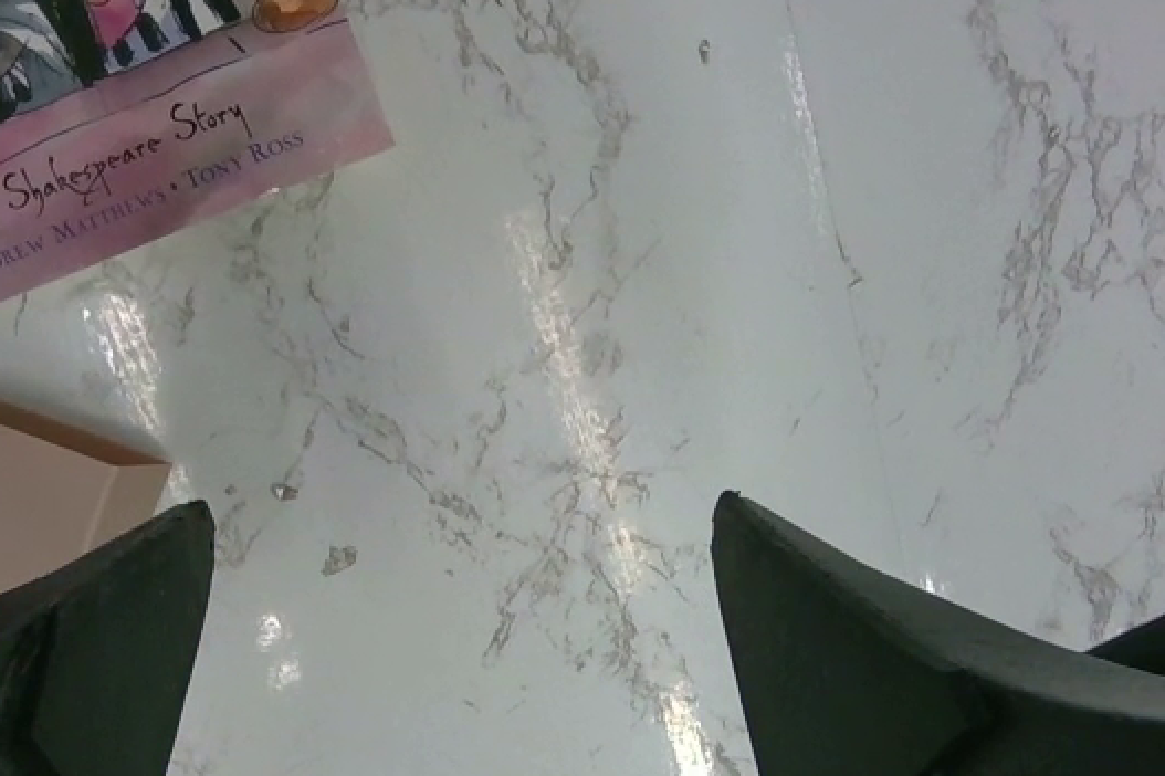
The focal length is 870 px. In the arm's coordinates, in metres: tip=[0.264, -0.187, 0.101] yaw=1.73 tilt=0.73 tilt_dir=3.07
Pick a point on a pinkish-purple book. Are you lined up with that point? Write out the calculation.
Pinkish-purple book: at (18, 80)
Spot straight below the gripper: (399, 428)
Offset right in the image ≈ -0.086 m
Offset up in the image ≈ 0.086 m
Image right, in the arm's axes = (cos(yaw), sin(yaw)) = (cos(1.73), sin(1.73)) = (-0.159, 0.987)
Image up, in the arm's axes = (-sin(yaw), cos(yaw)) = (-0.987, -0.159)
Move = offset right · image right + offset up · image up = -0.086 · (-0.159, 0.987) + 0.086 · (-0.987, -0.159) = (-0.071, -0.099) m
Target = tip + move = (0.264, -0.187) + (-0.071, -0.099) = (0.193, -0.286) m
Distance to move = √((-0.071)² + (-0.099)²) = 0.122 m
Lined up (within 0.02 m)? 0.122 ≥ 0.02, so no
